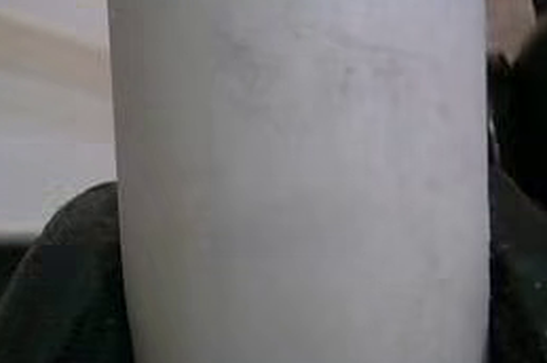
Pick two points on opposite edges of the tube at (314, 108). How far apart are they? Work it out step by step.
True size ≈ 2.9 cm
Opposite edges: (116, 113), (484, 105)
Size in the image = √((484 - 116)² + (113 - 105)²) = 368 px
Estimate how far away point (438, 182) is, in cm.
6.1
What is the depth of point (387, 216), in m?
0.059
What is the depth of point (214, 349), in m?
0.061
